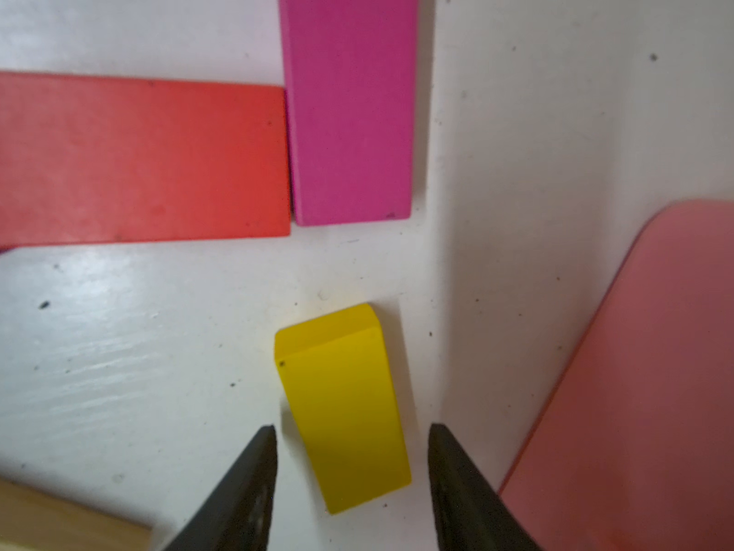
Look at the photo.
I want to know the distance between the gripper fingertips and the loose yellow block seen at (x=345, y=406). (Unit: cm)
1.6 cm
